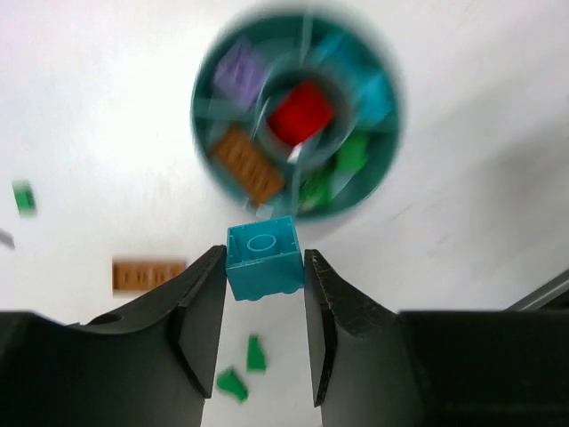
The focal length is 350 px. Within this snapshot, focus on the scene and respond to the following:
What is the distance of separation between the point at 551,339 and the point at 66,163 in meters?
0.363

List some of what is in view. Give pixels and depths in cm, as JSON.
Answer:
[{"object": "teal brick", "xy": [262, 253], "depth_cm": 14.9}]

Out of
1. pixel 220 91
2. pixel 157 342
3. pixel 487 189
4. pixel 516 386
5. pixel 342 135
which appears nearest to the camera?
pixel 516 386

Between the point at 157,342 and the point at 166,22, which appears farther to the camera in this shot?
the point at 166,22

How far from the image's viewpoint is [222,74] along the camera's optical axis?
9.71 inches

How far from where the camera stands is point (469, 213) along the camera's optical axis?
361 millimetres

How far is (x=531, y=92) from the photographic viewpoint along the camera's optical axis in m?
0.355

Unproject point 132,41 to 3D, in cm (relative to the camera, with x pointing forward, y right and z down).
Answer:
(31.1, -13.1, -15.8)

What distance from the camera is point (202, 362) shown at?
9.9cm

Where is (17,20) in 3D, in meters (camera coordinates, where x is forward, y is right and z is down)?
(0.300, -0.226, -0.171)

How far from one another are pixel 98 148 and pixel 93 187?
0.036 m

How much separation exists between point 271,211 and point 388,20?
0.217 m

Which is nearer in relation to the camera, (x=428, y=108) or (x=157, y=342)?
(x=157, y=342)

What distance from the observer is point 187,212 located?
1.087 ft

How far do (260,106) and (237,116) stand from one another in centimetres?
4.5

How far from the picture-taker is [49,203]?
1.042 feet

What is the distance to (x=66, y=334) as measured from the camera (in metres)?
0.041

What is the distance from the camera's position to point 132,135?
31.9 centimetres
